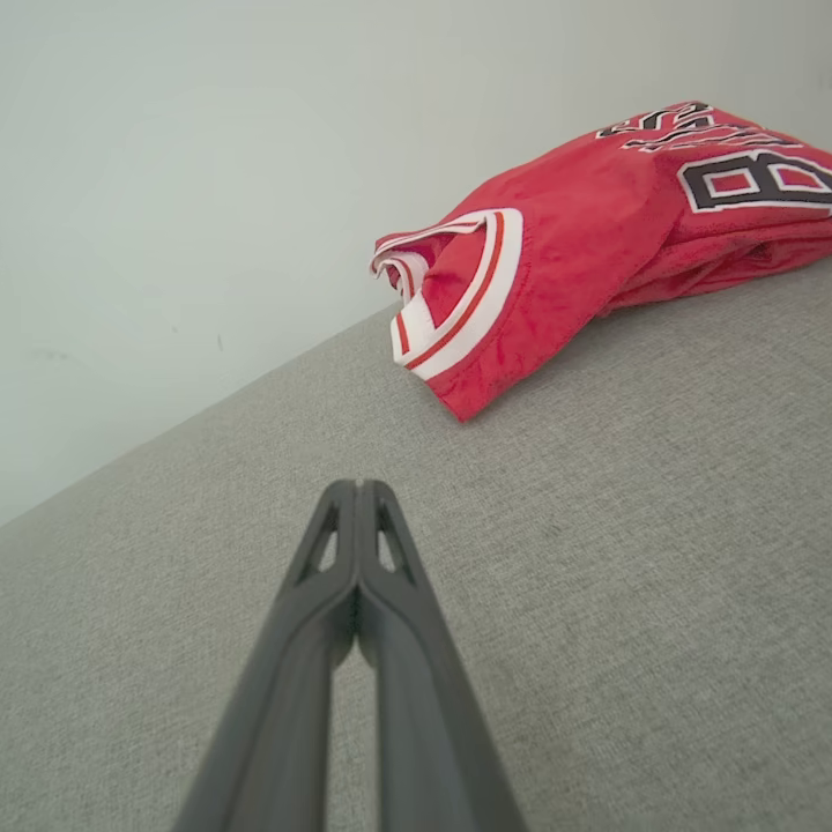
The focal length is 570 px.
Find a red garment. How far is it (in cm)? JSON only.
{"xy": [685, 203], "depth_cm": 23.8}
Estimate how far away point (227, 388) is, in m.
0.648
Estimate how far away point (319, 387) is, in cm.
37.5
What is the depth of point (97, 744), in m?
0.239
